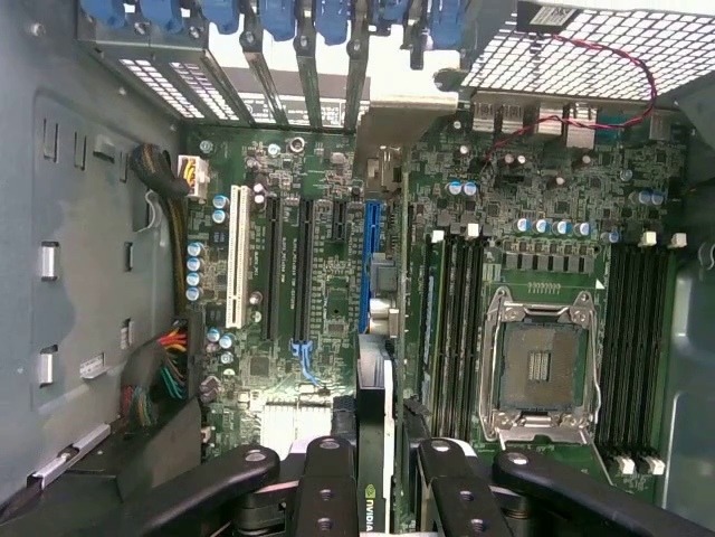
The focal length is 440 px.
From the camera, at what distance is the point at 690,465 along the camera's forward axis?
27.5cm

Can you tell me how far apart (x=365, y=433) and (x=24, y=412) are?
115mm

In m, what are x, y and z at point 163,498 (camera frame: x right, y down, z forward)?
(-0.037, 0.043, 0.082)

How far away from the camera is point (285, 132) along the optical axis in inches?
10.79

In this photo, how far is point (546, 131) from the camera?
0.253 metres

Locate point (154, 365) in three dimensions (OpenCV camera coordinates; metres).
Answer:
(-0.102, 0.046, 0.221)

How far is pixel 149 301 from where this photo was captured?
0.241 meters

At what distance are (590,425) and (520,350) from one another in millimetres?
72

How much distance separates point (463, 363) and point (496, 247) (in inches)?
3.06

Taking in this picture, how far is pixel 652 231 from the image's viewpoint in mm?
284

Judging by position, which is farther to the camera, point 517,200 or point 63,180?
point 517,200

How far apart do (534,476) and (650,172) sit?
271mm

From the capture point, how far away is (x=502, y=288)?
0.285m

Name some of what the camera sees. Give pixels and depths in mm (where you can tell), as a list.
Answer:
- gpu (375, 392)
- bare CPU socket (535, 369): 288 mm

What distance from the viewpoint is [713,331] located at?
265mm

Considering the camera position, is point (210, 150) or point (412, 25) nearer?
point (412, 25)

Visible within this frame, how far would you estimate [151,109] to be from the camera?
0.755 ft

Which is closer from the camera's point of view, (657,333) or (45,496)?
(45,496)
